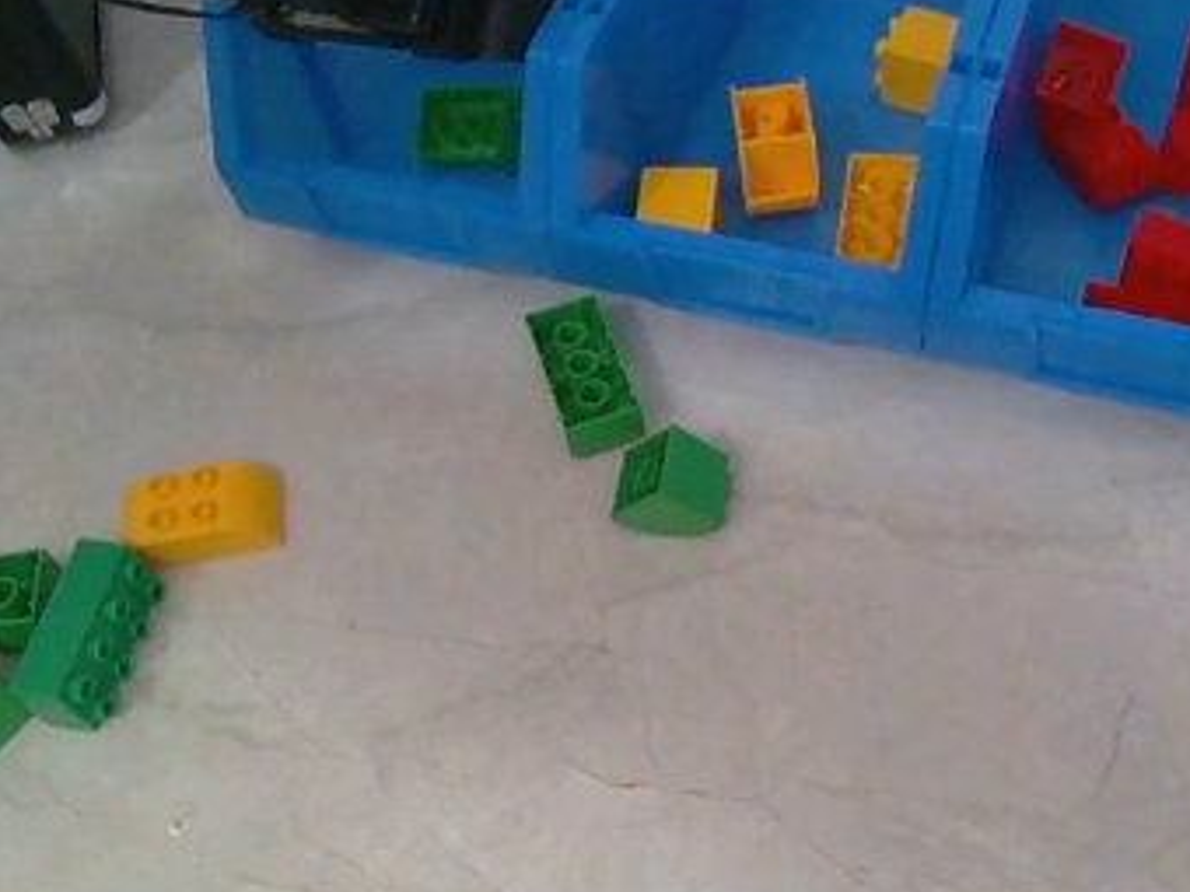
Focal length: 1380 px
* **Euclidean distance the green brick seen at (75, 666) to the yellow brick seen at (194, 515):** 7 centimetres
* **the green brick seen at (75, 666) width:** 3 centimetres
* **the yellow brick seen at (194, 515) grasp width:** 4 centimetres
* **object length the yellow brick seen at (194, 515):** 6 centimetres
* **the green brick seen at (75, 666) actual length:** 7 centimetres
